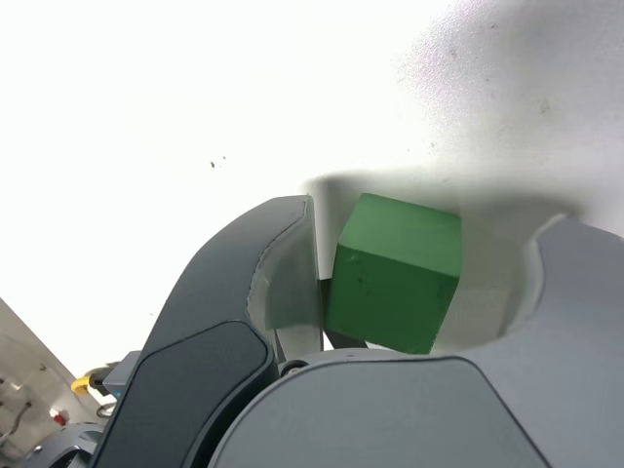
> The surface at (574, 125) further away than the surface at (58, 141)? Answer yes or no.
No.
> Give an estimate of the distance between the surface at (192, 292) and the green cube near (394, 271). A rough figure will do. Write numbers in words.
Six centimetres.
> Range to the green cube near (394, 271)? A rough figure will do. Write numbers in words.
Twelve centimetres.
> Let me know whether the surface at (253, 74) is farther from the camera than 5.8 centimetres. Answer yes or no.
Yes.
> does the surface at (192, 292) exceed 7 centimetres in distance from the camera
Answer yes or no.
Yes.
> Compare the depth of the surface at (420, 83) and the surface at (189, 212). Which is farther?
The surface at (189, 212).
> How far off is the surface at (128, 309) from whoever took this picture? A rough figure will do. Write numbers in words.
Twenty-six centimetres.
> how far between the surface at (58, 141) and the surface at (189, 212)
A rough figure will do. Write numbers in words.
Eight centimetres.
